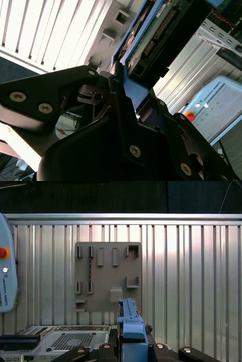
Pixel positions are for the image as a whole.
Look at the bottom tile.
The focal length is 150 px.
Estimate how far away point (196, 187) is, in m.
1.308
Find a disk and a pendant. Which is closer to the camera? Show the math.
Disk: at (130, 322), depth ≈ 12.8 cm
Pendant: at (8, 278), depth ≈ 42.8 cm
Depths: 12.8 < 42.8
Closer to the camera: disk
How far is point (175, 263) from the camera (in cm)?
47.3
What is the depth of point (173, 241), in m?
0.474
